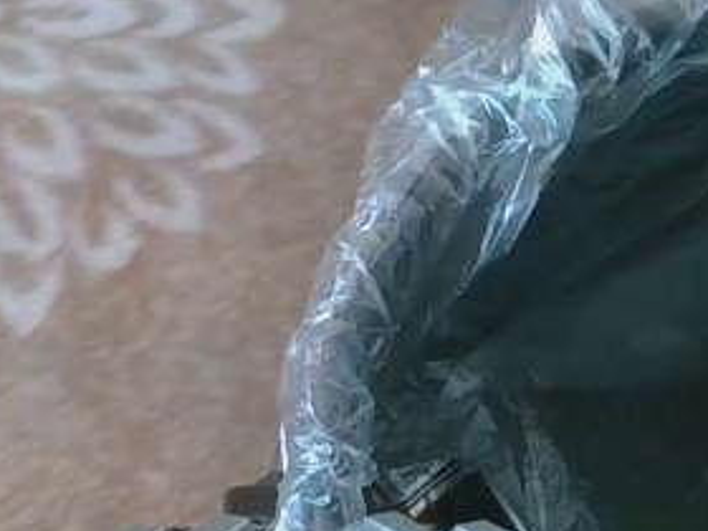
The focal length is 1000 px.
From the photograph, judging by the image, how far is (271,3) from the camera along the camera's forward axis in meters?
0.606

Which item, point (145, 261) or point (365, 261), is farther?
point (145, 261)

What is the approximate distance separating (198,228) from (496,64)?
1.194ft

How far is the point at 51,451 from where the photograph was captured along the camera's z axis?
456 mm

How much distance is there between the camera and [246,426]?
0.481m

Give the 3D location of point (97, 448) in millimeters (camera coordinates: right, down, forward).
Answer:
(-122, 87, 461)

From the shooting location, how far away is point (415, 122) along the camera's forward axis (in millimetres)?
176

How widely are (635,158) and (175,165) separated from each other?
0.372m

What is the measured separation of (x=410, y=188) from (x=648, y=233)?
0.228 ft

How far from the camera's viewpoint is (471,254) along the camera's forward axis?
0.183 metres

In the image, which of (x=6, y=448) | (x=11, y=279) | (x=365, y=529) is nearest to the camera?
(x=365, y=529)

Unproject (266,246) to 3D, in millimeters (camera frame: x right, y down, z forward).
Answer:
(-47, -10, 529)

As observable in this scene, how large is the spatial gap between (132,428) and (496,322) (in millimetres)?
298

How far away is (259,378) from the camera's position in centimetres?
49.5

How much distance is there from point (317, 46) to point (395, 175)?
442 millimetres

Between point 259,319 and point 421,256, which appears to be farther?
point 259,319

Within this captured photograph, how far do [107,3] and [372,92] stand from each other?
0.166m

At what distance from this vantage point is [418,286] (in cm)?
17.8

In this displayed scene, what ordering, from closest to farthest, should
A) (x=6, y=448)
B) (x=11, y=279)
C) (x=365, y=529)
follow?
(x=365, y=529) < (x=6, y=448) < (x=11, y=279)

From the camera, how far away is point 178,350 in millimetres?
492

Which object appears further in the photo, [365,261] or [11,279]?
[11,279]

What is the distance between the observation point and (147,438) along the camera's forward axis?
1.537 ft

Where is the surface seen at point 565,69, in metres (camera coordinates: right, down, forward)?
(0.036, -0.034, 0.178)
